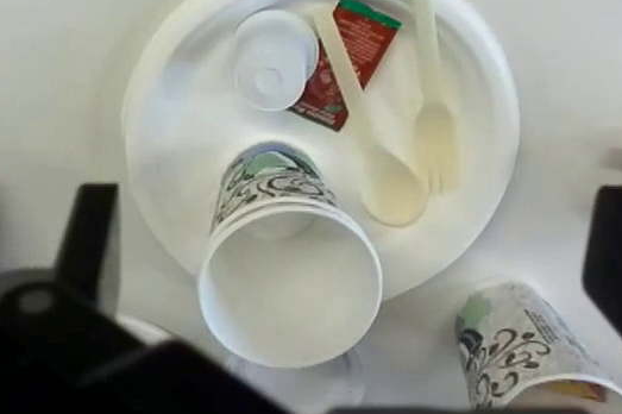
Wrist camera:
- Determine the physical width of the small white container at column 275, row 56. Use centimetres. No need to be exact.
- I'd put it at 5 centimetres.
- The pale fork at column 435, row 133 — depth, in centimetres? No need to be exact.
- 50 centimetres or so.
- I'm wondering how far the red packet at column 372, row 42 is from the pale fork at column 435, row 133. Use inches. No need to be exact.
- Close to 3 inches.
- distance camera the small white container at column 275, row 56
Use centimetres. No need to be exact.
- It's 48 centimetres away.
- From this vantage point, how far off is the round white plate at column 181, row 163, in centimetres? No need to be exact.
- Maybe 52 centimetres.
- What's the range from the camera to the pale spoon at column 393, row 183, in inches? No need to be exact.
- Its depth is about 20 inches.
